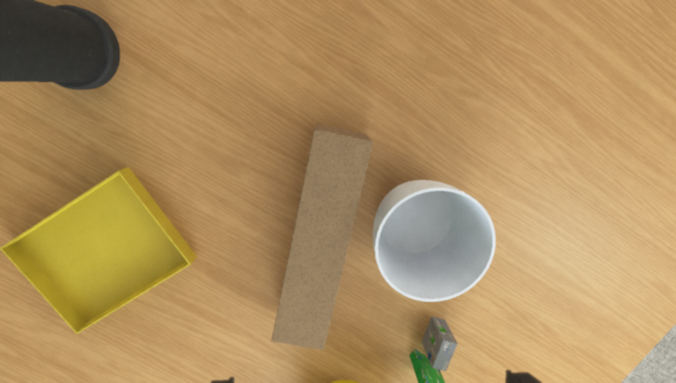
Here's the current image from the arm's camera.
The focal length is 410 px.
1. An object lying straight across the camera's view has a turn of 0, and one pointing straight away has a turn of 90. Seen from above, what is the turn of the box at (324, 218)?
roughly 78 deg
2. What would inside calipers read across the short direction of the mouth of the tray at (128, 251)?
roughly 14 centimeters
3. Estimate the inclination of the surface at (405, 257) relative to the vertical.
roughly 15 deg
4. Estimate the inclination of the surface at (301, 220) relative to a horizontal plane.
roughly 0 deg
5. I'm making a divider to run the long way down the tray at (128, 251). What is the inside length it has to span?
roughly 18 centimeters
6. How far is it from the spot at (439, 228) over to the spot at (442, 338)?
roughly 14 centimeters
